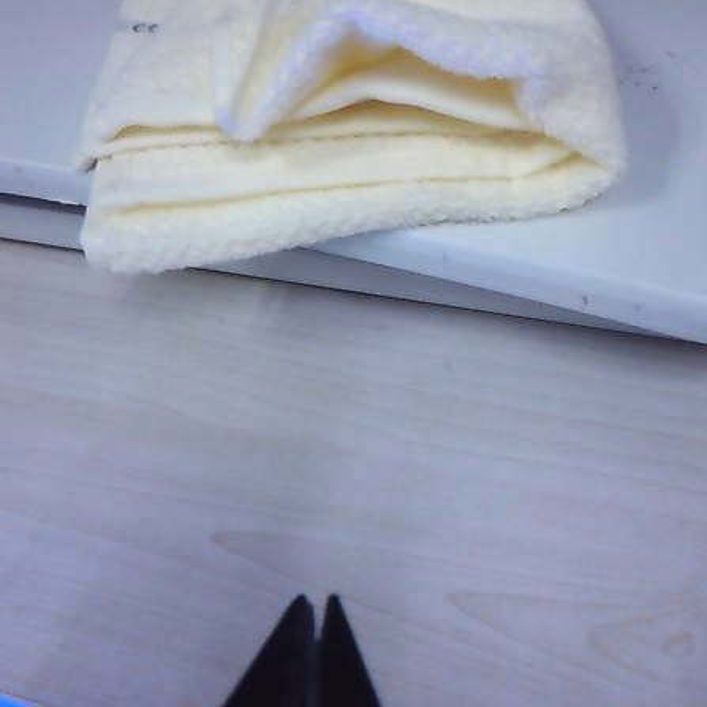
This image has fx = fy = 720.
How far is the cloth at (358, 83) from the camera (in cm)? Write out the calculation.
True span ~ 18.1 cm
Edge pixels: (86, 123), (607, 47)
Apparent span = sqrt((607 - 86)**2 + (123 - 47)**2) = 527 px
Depth = focal length * true span / apparent span = 720 * 18.1 / 527 = 24.7 cm
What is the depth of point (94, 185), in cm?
24.9
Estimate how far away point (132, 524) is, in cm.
24.4
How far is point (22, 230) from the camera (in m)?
0.32
